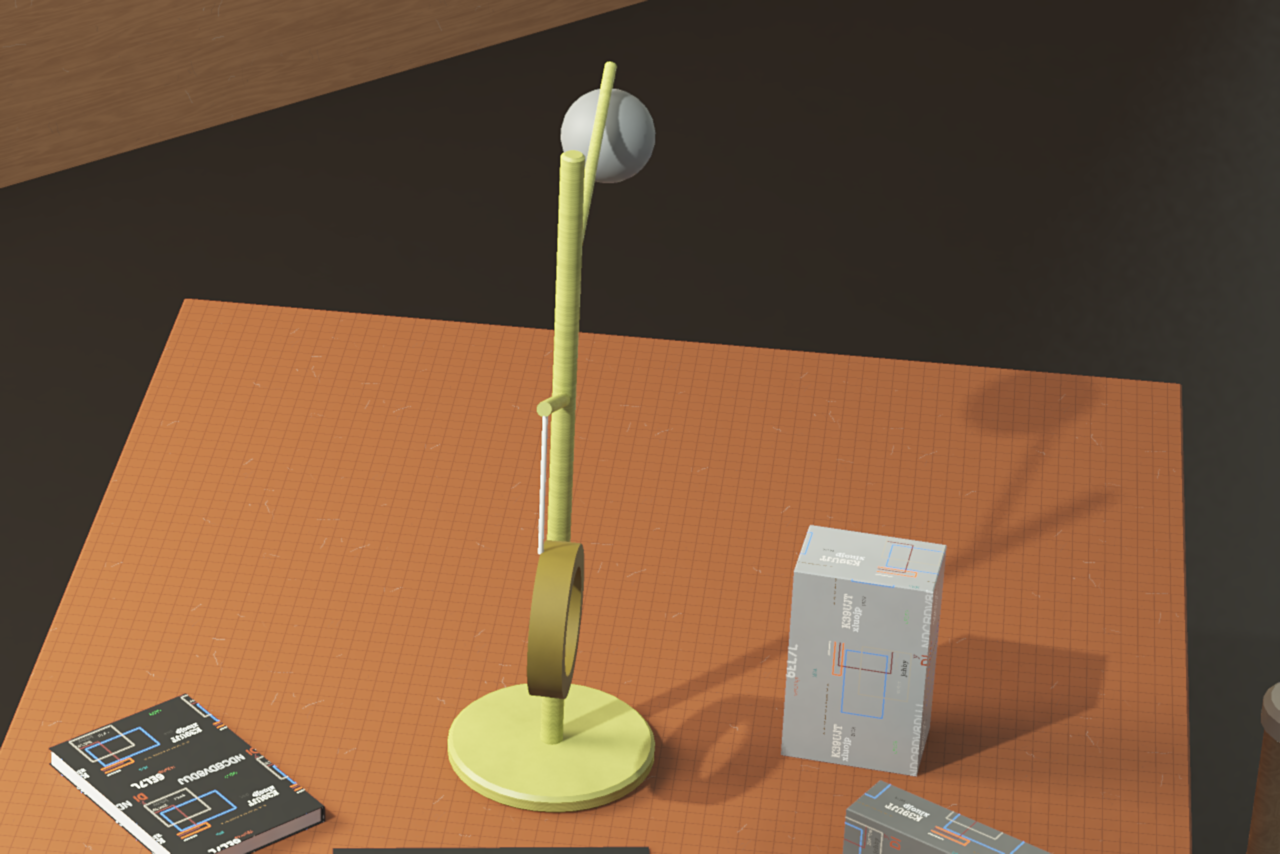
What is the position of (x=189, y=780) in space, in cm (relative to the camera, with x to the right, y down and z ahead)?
(-31.9, 25.1, 294.7)

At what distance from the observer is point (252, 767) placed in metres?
2.96

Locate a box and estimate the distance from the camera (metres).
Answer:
(862,650), 2.968 metres

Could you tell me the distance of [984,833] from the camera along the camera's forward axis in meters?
2.89

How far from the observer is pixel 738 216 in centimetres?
523.5

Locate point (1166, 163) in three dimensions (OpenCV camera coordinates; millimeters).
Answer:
(685, -343, 5412)

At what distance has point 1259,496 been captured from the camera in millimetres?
4701

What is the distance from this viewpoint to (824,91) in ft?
18.22

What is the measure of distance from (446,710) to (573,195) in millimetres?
471

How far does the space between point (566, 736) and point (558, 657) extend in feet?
0.72

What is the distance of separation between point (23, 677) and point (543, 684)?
157.6 centimetres

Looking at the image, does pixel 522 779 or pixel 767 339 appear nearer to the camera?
pixel 522 779

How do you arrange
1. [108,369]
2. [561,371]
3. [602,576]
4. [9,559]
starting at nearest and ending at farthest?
1. [561,371]
2. [602,576]
3. [9,559]
4. [108,369]

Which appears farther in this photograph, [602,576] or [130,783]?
[602,576]

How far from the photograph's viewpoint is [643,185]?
529.7 centimetres

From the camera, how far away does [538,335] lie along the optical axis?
3.55 metres

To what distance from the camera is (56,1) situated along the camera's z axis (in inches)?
202.67

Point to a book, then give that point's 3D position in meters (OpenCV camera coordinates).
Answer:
(185, 782), at (-0.322, 0.252, 2.945)

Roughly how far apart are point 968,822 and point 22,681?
1.63 m
